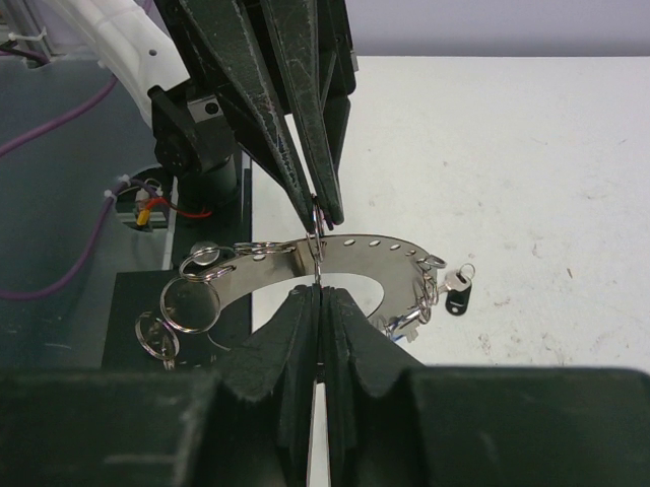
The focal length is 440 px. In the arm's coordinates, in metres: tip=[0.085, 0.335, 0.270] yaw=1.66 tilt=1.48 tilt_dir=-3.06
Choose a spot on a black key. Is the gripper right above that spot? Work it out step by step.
Black key: pixel (458, 296)
Where the gripper would land: (306, 445)
Gap right in the picture ≈ 0.152 m
Gap up in the picture ≈ 0.142 m
Picture right, in the arm's axes = (cos(yaw), sin(yaw)) = (cos(1.66), sin(1.66)) = (-0.089, 0.996)
Picture up, in the arm's axes = (-sin(yaw), cos(yaw)) = (-0.996, -0.089)
Move = gap right × picture right + gap up × picture up = 0.152 × (-0.089, 0.996) + 0.142 × (-0.996, -0.089) = (-0.155, 0.139) m
Target = tip + move = (0.085, 0.335) + (-0.155, 0.139) = (-0.070, 0.474) m
Length of the move = √((-0.155)² + 0.139²) = 0.208 m
Lined up (within 0.02 m)? 0.208 ≥ 0.02, so no
